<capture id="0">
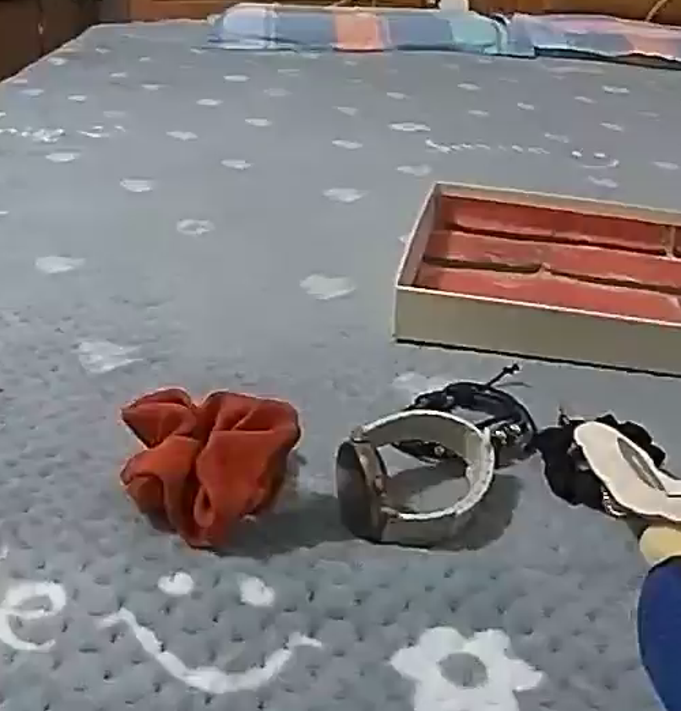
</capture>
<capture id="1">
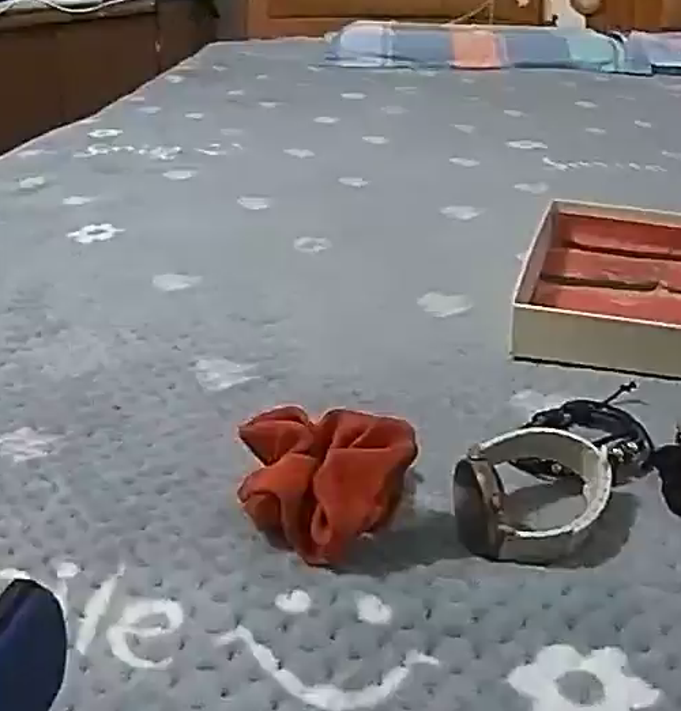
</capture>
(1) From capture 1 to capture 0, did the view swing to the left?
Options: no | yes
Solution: no
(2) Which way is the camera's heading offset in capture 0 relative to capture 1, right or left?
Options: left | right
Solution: right
